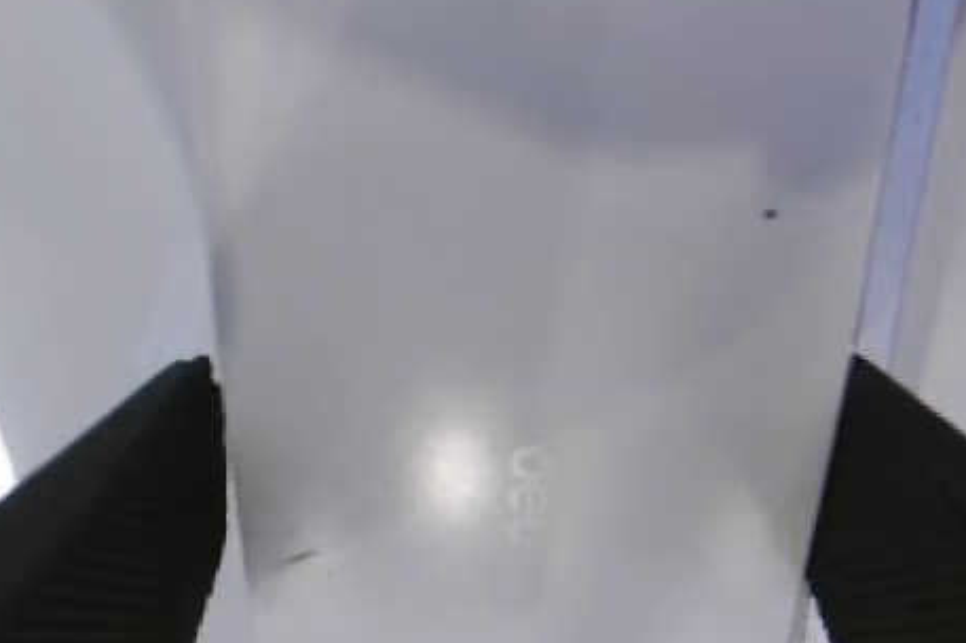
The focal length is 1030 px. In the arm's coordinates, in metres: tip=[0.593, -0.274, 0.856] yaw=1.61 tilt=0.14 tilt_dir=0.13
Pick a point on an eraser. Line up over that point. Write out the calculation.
Eraser: pixel (535, 159)
Where the gripper would land: (508, 422)
Gap right in the picture ≈ 0.002 m
Gap up in the picture ≈ 0.037 m
Picture right, in the arm's axes = (cos(yaw), sin(yaw)) = (cos(1.61), sin(1.61)) = (-0.039, 0.999)
Picture up, in the arm's axes = (-sin(yaw), cos(yaw)) = (-0.999, -0.039)
Move = gap right * picture right + gap up * picture up = 0.002 * (-0.039, 0.999) + 0.037 * (-0.999, -0.039) = (-0.037, 0.001) m
New position = tip + move = (0.593, -0.274) + (-0.037, 0.001) = (0.556, -0.273) m
Length of the move = sqrt((-0.037)^2 + 0.001^2) = 0.037 m
Lined up before moving (within 0.02 m)? 0.037 >= 0.02, so no
